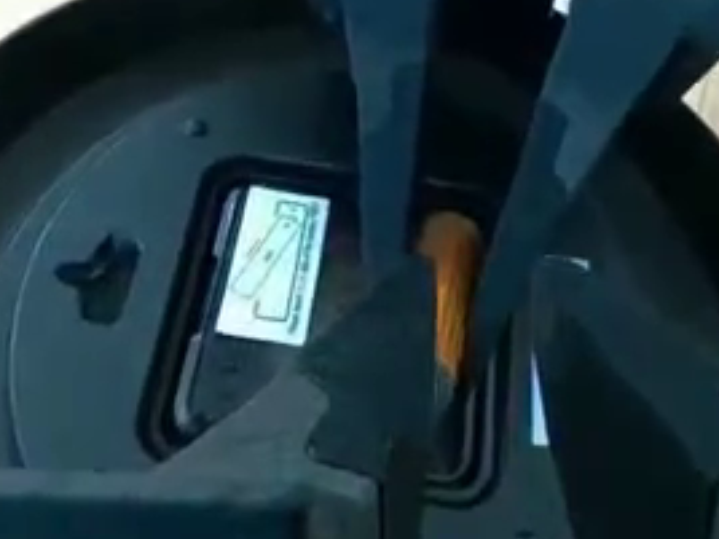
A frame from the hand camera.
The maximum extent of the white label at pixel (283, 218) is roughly 0.031 meters.
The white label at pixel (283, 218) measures 0.018 meters across.
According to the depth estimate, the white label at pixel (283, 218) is 0.179 meters from the camera.
